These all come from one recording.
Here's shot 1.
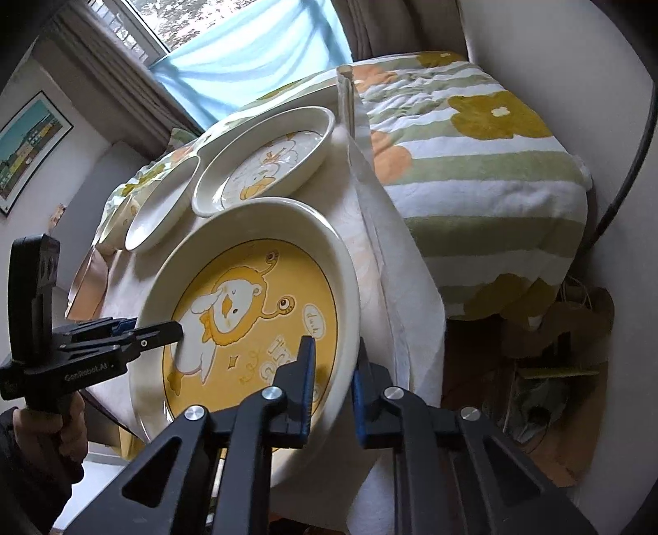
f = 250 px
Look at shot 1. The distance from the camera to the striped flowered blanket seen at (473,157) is 38.2 cm.
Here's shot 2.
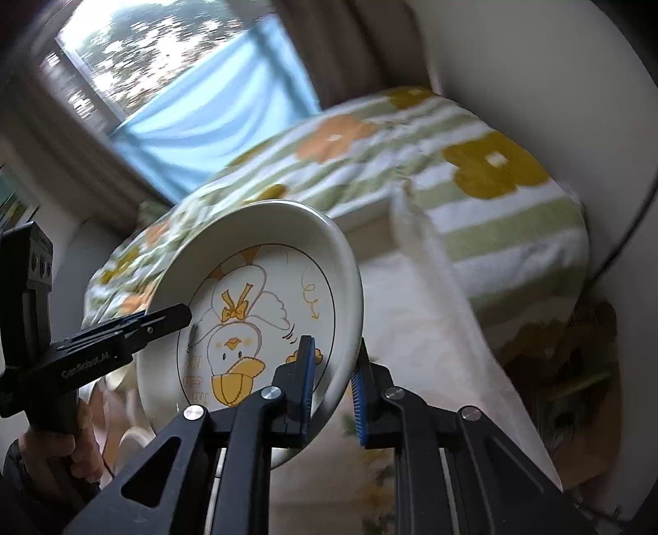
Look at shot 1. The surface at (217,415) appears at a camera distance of 7.0 cm.
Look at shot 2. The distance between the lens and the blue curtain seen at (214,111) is 102.7 cm.
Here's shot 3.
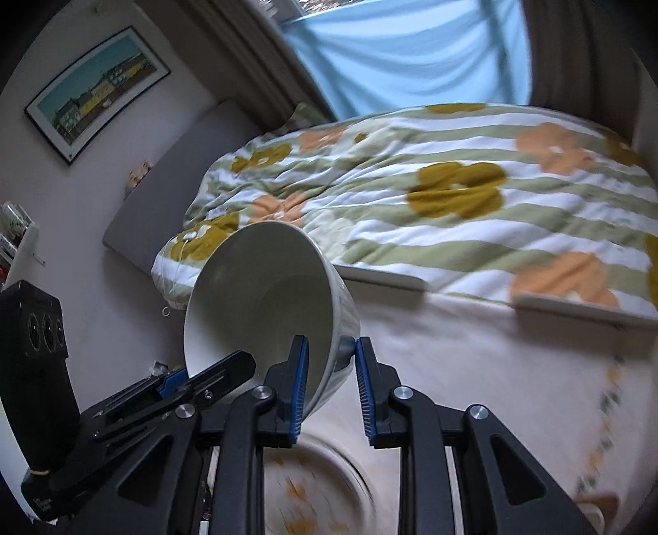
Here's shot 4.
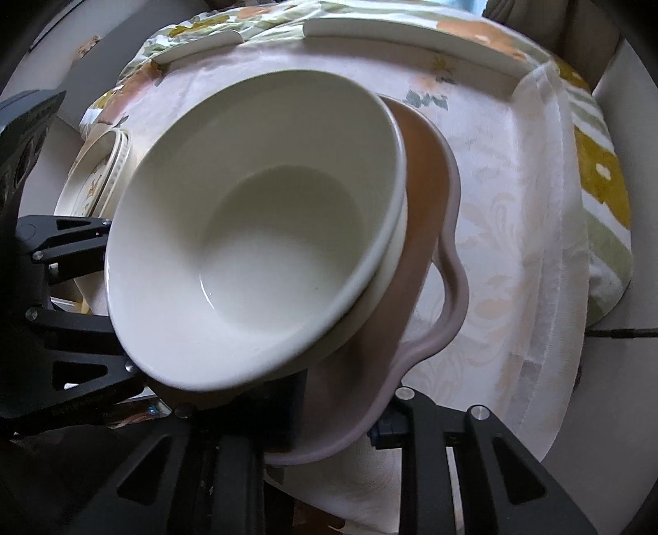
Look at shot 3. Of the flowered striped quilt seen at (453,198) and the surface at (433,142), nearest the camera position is the flowered striped quilt seen at (453,198).
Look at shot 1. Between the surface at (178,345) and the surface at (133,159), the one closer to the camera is the surface at (178,345).
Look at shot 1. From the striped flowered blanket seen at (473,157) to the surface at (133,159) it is 190.0 cm.
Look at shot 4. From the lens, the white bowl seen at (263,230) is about 12.2 cm away.
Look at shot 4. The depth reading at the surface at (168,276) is 10.6 cm.
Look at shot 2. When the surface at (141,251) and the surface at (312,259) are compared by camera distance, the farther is the surface at (141,251).
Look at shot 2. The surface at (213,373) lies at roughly 15.3 cm from the camera.
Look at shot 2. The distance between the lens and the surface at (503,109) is 54.8 cm.
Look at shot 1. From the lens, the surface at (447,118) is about 45.2 cm away.
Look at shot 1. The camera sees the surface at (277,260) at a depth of 17.0 cm.
